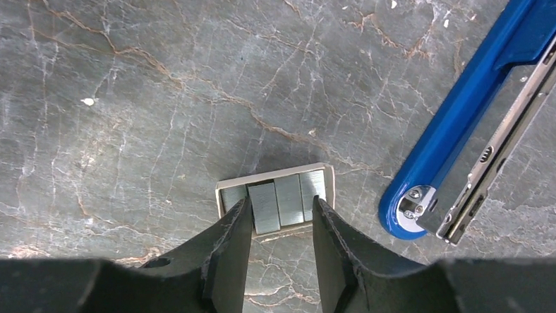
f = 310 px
Laterally, the blue stapler at (534,39) lies away from the gripper tips by 12.0 cm right.
Along the tool axis, the blue stapler at (534,39) sits beyond the tool tip by 5.7 cm.
